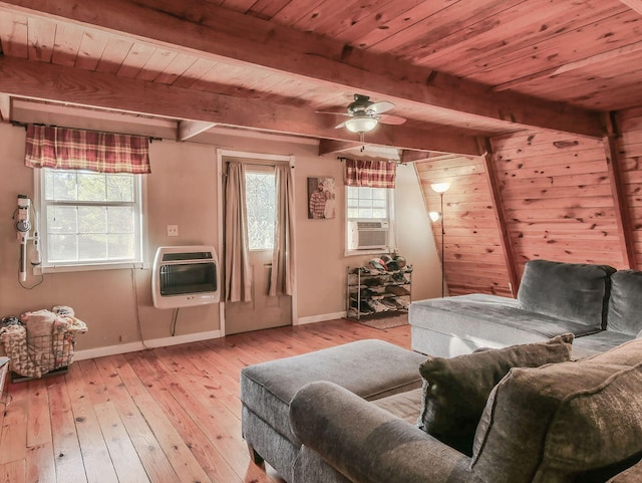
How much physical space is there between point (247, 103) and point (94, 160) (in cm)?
165

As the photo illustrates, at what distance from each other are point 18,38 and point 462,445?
298cm

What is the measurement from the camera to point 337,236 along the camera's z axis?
589cm

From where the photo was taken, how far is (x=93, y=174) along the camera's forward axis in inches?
169

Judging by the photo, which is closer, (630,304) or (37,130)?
(630,304)

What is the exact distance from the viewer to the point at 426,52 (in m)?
2.64

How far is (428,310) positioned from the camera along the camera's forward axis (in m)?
4.12

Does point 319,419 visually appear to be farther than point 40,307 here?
No

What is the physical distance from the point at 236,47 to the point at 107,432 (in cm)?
244

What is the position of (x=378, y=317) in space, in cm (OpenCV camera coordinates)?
(78, 103, 596)

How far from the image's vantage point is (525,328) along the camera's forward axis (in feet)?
10.8

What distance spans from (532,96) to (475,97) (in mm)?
754

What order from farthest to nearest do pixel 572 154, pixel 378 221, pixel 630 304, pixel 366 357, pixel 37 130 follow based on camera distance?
pixel 378 221 > pixel 572 154 > pixel 37 130 > pixel 630 304 > pixel 366 357

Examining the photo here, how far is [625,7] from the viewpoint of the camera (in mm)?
2127

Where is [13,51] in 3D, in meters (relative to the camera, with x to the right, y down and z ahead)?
(-1.86, -1.15, 2.67)

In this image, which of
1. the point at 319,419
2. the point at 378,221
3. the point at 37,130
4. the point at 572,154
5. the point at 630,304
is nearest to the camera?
the point at 319,419

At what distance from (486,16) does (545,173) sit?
319 centimetres

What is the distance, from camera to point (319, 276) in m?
5.75

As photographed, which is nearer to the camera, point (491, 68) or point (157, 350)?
point (491, 68)

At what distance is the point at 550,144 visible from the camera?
4695 millimetres

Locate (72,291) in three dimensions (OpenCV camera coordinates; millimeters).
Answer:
(-2347, 474, 4172)

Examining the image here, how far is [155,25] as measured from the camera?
1994mm

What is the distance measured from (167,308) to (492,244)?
423 centimetres
